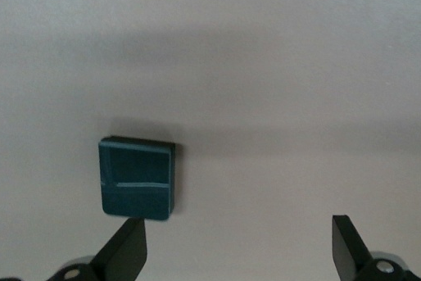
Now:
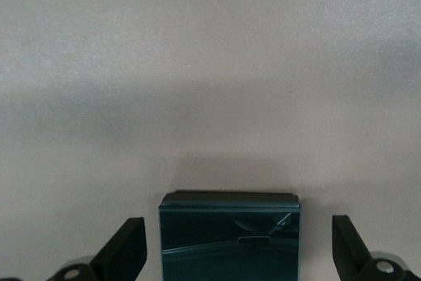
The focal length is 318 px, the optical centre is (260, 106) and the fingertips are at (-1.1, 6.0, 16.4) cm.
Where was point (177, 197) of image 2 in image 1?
[109, 139]
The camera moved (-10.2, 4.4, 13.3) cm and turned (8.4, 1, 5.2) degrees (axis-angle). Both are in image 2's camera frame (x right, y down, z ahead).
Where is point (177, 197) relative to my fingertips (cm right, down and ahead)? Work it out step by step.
Match in image 1: (109, 139)
Lens distortion: small
Without the rotation = (109, 139) rotated by (-8.4, -1, -5.2) degrees = (103, 202)
Disparity in x = 103 − 177 = -74 px
Pixels from centre = 103 − 260 = -157 px
Depth = (focal length × move right − pixels from centre × move ahead) / disparity = (318 × (-10.2) − (-157) × 13.3) / (-74) = (-3243.6 − (-2088.1)) / (-74) = -1155.5 / (-74) = 15.6 cm
Right of the camera = (x − centre x) × depth / focal length = (177 − 260) × 15.6 / 318 = -4.1 cm
Down from the camera = (y − centre y) × depth / focal length = (197 − 106) × 15.6 / 318 = 4.5 cm
From the fingertips = (right, down, depth) − fingertips = (-4.1, 4.5, 15.6) − (-1.1, 6.0, 16.4) = (-3.0, -1.5, -0.8) cm
Would the fingertips close on that exact spot? maybe
